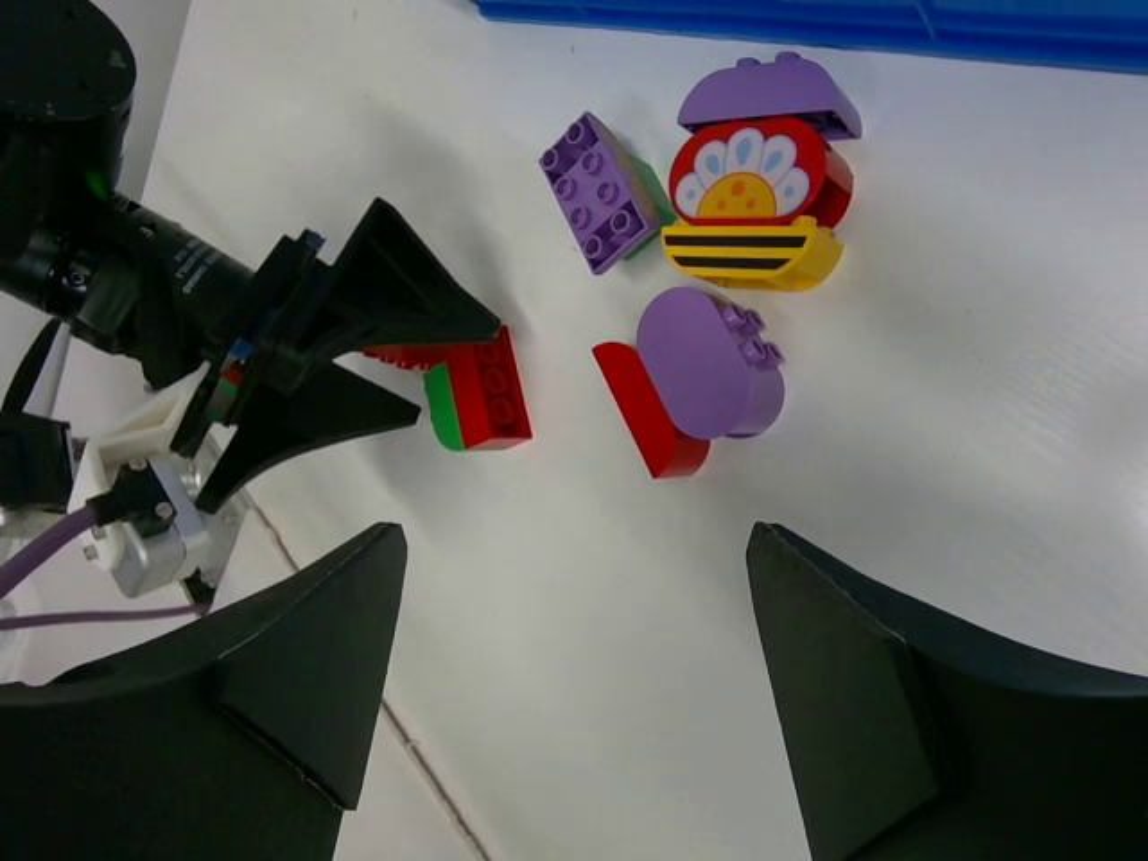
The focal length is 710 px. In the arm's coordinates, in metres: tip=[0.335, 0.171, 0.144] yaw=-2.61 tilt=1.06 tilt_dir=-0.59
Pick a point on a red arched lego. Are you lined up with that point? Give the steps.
Red arched lego: at (671, 452)
Going straight down, the gripper lands at: (824, 509)
Offset right in the image ≈ -0.052 m
Offset up in the image ≈ 0.022 m
Image right, in the arm's axes = (cos(yaw), sin(yaw)) = (cos(-2.61), sin(-2.61)) = (-0.862, -0.507)
Image up, in the arm's axes = (-sin(yaw), cos(yaw)) = (0.507, -0.862)
Move = offset right × image right + offset up × image up = -0.052 × (-0.862, -0.507) + 0.022 × (0.507, -0.862) = (0.056, 0.007) m
Target = tip + move = (0.335, 0.171) + (0.056, 0.007) = (0.391, 0.178) m
Length of the move = √(0.056² + 0.007²) = 0.056 m
Lined up (within 0.02 m)? 0.056 ≥ 0.02, so no
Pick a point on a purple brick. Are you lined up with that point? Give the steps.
Purple brick: at (607, 207)
Going straight down, the gripper lands at: (824, 509)
Offset right in the image ≈ -0.073 m
Offset up in the image ≈ 0.124 m
Image right, in the arm's axes = (cos(yaw), sin(yaw)) = (cos(-2.61), sin(-2.61)) = (-0.862, -0.507)
Image up, in the arm's axes = (-sin(yaw), cos(yaw)) = (0.507, -0.862)
Move = offset right × image right + offset up × image up = -0.073 × (-0.862, -0.507) + 0.124 × (0.507, -0.862) = (0.126, -0.070) m
Target = tip + move = (0.335, 0.171) + (0.126, -0.070) = (0.461, 0.101) m
Length of the move = √(0.126² + (-0.070)²) = 0.144 m
Lined up (within 0.02 m)? 0.144 ≥ 0.02, so no
